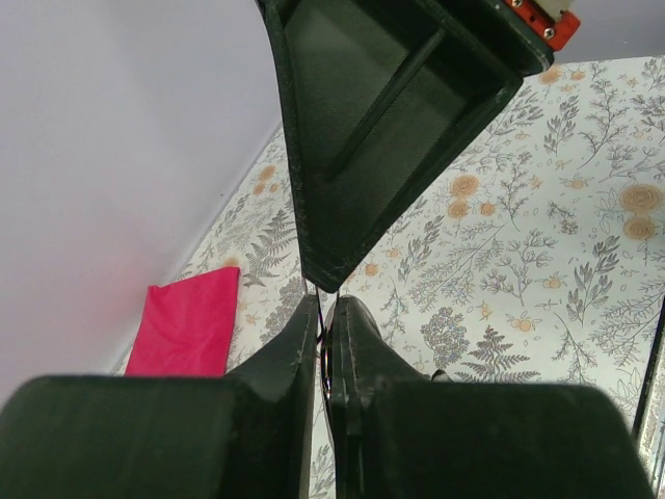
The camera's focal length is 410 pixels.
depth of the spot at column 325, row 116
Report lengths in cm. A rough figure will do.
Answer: 11
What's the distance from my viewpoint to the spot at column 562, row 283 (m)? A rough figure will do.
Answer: 0.44
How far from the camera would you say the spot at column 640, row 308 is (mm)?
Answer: 390
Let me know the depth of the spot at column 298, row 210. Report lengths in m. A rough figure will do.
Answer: 0.12
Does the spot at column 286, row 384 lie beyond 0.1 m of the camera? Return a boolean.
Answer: False
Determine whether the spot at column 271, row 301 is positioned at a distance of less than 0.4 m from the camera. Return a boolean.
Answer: False
